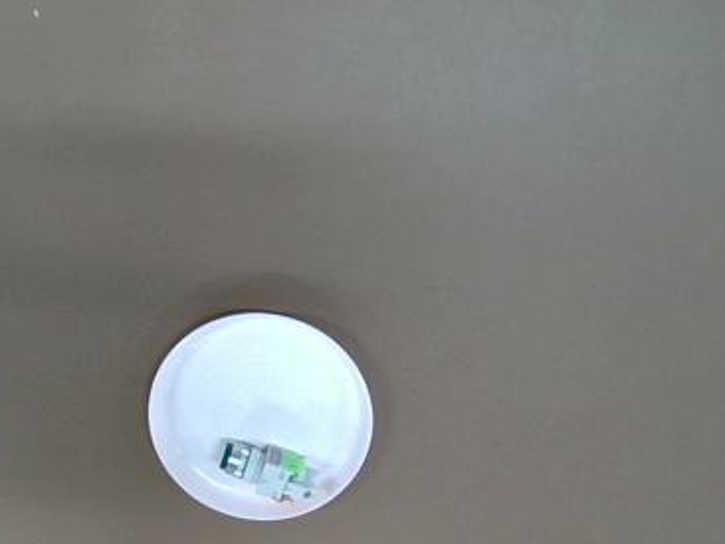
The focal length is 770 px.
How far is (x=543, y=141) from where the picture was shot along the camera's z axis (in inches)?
23.43

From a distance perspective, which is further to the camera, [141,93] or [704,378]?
[704,378]

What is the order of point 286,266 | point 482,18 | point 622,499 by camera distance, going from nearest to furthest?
point 482,18
point 286,266
point 622,499

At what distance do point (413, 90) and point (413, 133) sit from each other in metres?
0.032

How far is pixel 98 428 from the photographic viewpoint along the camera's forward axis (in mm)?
638

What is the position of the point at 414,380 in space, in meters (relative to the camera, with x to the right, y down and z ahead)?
(0.042, 0.090, 0.636)

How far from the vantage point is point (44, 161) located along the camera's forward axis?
58.6 centimetres

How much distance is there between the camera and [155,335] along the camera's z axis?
0.621 metres

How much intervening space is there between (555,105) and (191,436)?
391 mm

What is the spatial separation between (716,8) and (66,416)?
0.598 meters

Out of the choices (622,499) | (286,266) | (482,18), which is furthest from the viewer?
(622,499)

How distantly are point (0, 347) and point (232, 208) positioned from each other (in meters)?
0.232

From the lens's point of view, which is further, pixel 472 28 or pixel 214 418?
pixel 214 418

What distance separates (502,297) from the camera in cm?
62.2

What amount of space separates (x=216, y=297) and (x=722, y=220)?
1.306ft

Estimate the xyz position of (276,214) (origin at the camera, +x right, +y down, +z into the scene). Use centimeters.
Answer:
(-6.8, -4.5, 60.2)

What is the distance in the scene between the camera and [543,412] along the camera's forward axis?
0.646 meters

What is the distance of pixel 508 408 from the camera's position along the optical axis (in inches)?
25.35

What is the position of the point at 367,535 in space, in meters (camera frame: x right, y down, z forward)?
(0.004, 0.233, 0.668)

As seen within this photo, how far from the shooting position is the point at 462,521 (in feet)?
2.189

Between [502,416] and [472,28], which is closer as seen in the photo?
[472,28]

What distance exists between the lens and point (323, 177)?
59.6 cm

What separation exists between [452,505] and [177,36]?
0.446 m
